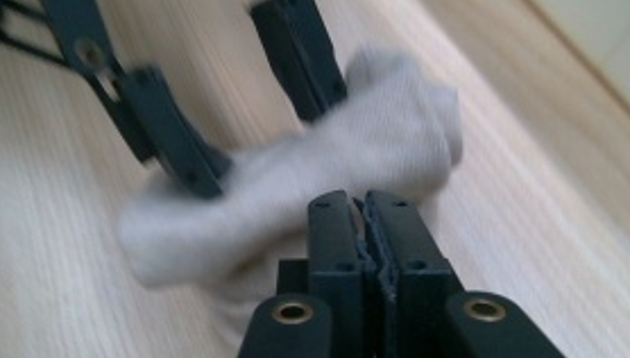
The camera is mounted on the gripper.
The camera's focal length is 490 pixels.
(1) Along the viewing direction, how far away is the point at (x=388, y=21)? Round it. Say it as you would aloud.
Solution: eight inches
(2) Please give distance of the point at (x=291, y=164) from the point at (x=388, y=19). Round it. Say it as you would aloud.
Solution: five inches
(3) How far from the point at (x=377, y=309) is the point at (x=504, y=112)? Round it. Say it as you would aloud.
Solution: six inches
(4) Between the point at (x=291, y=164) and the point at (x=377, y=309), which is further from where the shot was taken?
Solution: the point at (x=291, y=164)
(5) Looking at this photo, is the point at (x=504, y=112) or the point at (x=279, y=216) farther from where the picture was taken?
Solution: the point at (x=504, y=112)
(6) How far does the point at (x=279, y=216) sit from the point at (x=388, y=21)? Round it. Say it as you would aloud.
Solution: five inches
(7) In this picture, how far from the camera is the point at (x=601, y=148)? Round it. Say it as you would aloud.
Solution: seven inches
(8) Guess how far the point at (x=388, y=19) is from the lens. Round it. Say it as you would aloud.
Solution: eight inches
